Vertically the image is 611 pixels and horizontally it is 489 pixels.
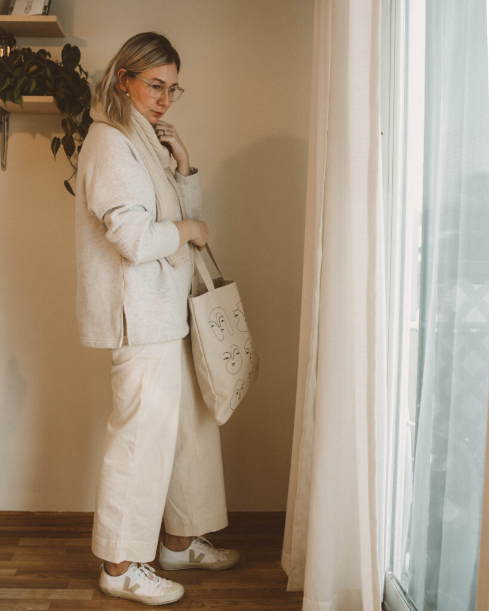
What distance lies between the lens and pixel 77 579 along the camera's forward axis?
162 centimetres

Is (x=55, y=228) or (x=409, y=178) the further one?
(x=55, y=228)

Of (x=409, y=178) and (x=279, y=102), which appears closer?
(x=409, y=178)

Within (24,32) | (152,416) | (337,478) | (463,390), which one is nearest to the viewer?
(463,390)

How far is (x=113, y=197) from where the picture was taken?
1.32 meters

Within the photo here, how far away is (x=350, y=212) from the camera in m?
1.19

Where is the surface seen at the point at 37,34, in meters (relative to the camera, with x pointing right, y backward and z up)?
(-0.71, -1.83, 0.92)

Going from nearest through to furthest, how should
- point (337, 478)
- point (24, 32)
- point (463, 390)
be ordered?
point (463, 390)
point (337, 478)
point (24, 32)

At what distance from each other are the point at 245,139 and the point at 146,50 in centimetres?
55

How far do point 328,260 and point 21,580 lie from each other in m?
1.33

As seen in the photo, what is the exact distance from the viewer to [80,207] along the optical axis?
1.45 m

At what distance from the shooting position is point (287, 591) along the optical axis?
1.54 meters

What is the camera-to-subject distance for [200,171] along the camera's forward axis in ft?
6.31

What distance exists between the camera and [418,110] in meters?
1.20

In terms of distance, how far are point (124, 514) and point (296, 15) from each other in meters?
1.72

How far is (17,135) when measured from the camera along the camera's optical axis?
1886mm

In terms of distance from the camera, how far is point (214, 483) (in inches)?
67.2

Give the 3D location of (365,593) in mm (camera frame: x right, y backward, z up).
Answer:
(264, -1167, -627)

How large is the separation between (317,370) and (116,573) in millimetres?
839

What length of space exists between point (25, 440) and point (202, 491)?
74cm

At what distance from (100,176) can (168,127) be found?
0.36 metres

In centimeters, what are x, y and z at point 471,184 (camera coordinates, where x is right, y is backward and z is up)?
(41, -96, 22)

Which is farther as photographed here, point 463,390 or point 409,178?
point 409,178
